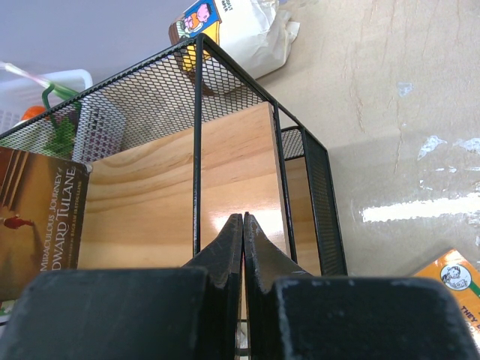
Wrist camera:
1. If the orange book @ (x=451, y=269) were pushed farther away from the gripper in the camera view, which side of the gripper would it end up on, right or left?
right
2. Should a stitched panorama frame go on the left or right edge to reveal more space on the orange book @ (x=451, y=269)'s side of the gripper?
right
